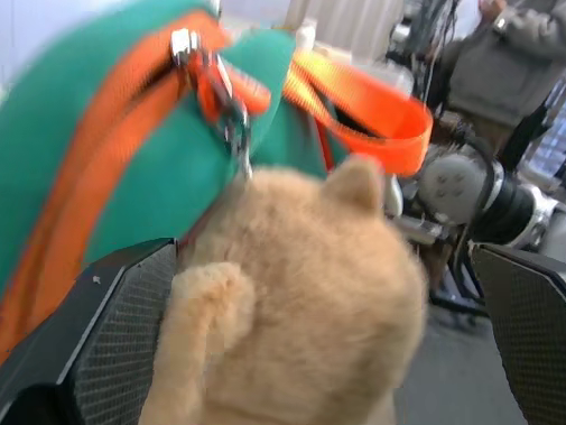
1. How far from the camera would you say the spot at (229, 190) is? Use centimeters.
I'd estimate 11.6 cm.
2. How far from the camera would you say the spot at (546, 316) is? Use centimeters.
I'd estimate 7.2 cm.
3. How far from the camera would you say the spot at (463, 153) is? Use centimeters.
I'd estimate 34.4 cm.
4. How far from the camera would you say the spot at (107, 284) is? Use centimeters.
I'd estimate 7.2 cm.
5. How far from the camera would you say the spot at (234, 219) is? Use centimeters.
I'd estimate 11.2 cm.
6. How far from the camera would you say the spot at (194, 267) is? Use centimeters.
I'd estimate 10.2 cm.
